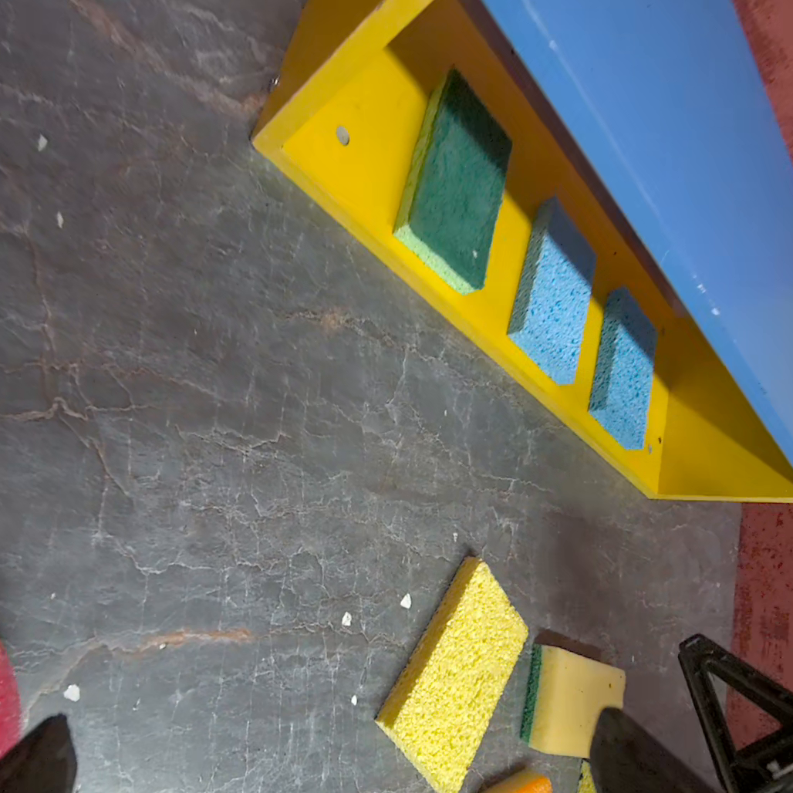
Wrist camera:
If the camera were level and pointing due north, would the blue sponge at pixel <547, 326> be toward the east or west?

East

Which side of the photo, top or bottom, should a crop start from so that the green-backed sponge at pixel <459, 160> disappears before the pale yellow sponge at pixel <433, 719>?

Top

